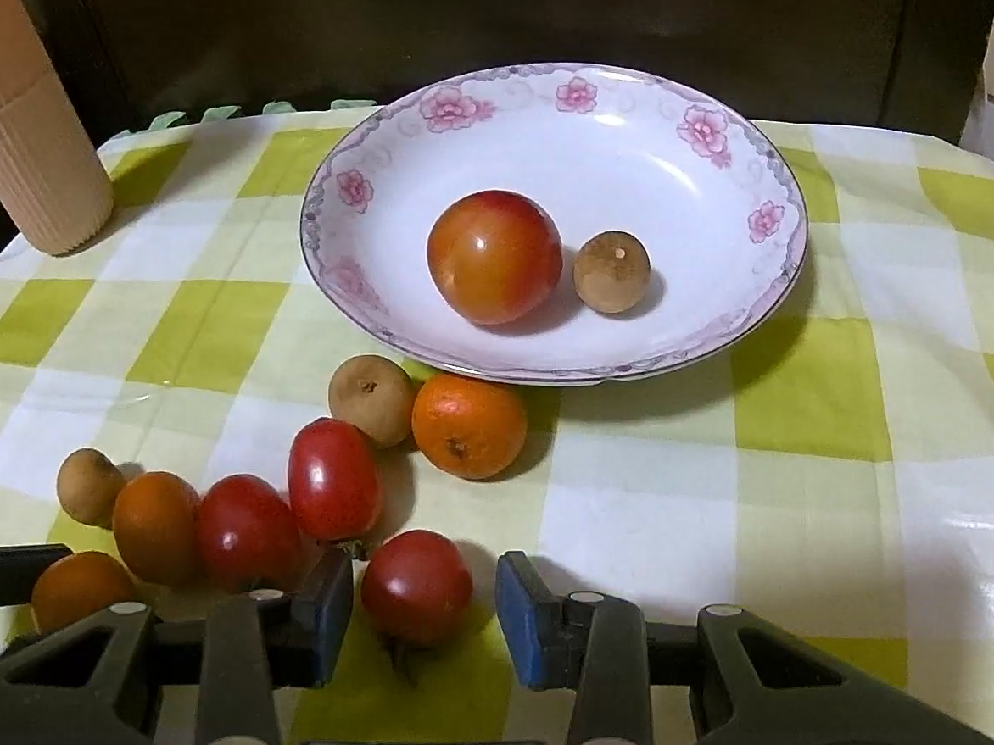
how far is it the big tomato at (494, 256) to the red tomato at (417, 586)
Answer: approx 10.1 cm
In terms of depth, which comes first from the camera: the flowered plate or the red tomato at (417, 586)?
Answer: It's the red tomato.
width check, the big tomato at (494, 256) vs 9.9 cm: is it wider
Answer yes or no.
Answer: no
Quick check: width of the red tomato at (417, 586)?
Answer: It's about 2.8 cm across.
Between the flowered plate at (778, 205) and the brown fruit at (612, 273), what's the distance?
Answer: Looks like 7.5 cm.
